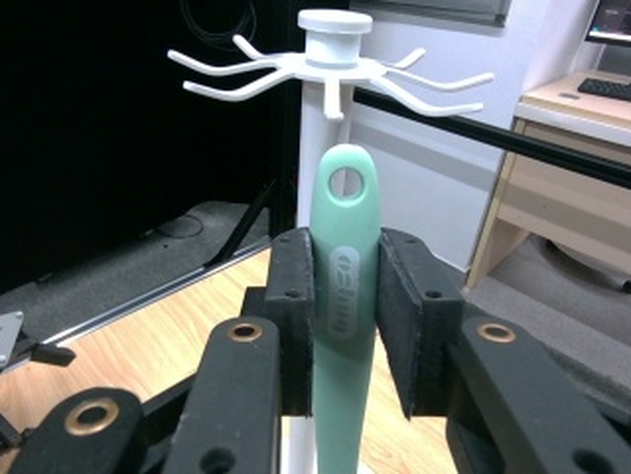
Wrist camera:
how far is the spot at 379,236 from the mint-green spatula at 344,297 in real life 2 cm
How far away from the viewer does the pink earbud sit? No pink earbud visible
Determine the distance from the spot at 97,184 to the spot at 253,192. 80 cm
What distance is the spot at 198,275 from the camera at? 163 cm
